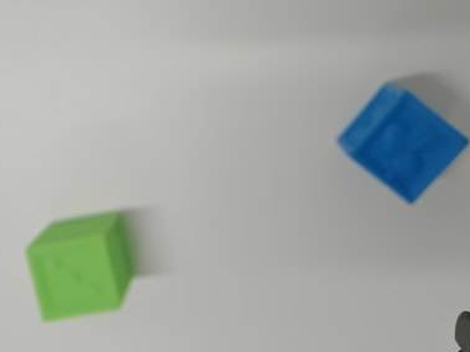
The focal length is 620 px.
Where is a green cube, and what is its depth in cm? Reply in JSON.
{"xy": [79, 267], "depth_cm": 42.3}
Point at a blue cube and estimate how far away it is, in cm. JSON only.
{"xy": [403, 141], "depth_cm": 39.9}
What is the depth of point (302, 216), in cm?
46.4
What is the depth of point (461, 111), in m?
0.443
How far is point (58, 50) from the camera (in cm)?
44.5
